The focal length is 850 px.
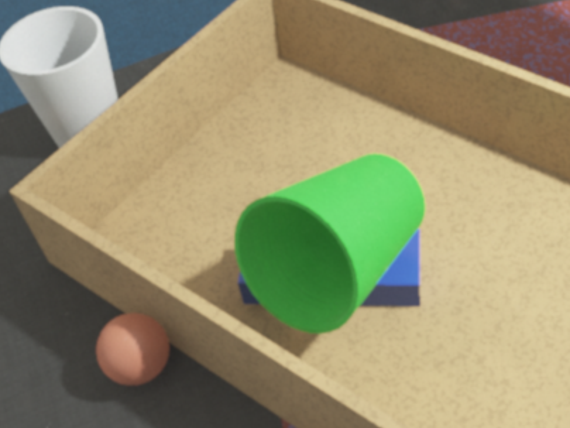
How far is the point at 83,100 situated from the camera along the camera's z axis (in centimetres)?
60.6

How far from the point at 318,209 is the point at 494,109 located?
20.9 cm

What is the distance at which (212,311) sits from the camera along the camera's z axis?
0.46 meters

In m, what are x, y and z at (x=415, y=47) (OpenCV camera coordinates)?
(0.092, -0.117, 0.592)

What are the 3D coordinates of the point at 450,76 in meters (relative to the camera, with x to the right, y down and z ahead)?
(0.116, -0.096, 0.590)

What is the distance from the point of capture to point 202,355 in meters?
0.52

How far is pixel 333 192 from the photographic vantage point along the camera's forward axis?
452 mm

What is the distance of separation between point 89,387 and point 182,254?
0.350ft

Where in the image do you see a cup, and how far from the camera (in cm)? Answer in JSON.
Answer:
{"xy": [68, 85], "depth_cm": 58.9}

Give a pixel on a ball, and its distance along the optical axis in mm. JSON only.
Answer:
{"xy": [133, 349], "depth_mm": 499}

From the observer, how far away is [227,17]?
2.049 feet

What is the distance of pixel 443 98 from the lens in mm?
609

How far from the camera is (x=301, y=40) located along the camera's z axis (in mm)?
671

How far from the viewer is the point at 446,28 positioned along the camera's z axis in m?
0.70
